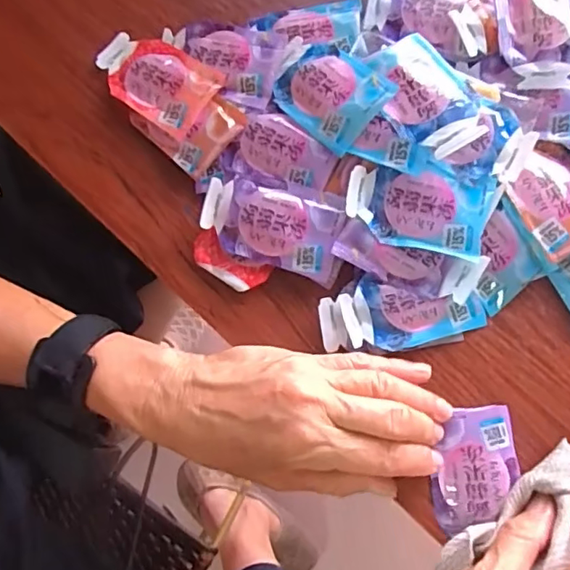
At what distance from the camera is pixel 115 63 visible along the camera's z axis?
0.341 meters

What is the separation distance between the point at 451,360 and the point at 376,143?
128 mm

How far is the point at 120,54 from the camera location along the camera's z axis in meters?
0.344

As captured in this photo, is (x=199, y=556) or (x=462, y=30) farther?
(x=199, y=556)

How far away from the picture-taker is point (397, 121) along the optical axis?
0.303m

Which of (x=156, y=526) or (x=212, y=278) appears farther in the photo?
(x=156, y=526)

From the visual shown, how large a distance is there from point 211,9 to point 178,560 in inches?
17.21

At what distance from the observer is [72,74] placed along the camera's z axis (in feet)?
1.125

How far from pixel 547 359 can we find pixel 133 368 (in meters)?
0.229

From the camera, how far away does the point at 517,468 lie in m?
0.299

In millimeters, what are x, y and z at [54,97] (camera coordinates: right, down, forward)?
(-142, -115, 344)

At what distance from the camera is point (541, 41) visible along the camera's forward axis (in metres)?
0.317

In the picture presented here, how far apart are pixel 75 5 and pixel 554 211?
1.034 ft

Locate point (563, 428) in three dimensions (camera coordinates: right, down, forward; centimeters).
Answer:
(15.3, 7.9, 30.8)

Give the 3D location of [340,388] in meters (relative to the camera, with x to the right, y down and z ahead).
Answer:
(0.027, 0.050, 0.273)

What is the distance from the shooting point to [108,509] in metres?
0.501

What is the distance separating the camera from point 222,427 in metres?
0.275

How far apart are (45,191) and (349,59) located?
25.9 cm

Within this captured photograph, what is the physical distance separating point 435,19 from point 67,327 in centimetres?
27.2

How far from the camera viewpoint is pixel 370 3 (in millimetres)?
336
